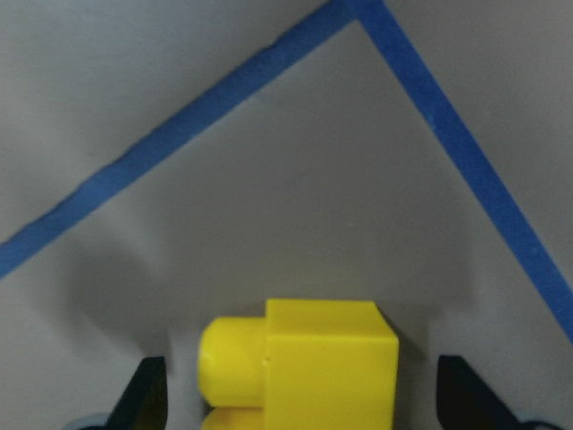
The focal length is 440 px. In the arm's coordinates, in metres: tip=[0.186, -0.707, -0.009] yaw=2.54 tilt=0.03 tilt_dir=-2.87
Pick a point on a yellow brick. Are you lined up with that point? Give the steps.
Yellow brick: pixel (309, 364)
Going straight down, the gripper lands at: (303, 363)
Error right in the image ≈ -0.001 m
Error up in the image ≈ 0.015 m
Image right, in the arm's axes = (cos(yaw), sin(yaw)) = (cos(2.54), sin(2.54)) = (-0.824, 0.566)
Image up, in the arm's axes = (-sin(yaw), cos(yaw)) = (-0.566, -0.824)
Move = error right × image right + error up × image up = -0.001 × (-0.824, 0.566) + 0.015 × (-0.566, -0.824) = (-0.008, -0.013) m
New position = tip + move = (0.186, -0.707) + (-0.008, -0.013) = (0.178, -0.720) m
Distance to move = √((-0.008)² + (-0.013)²) = 0.015 m
Lined up (within 0.02 m)? 0.015 < 0.02, so yes
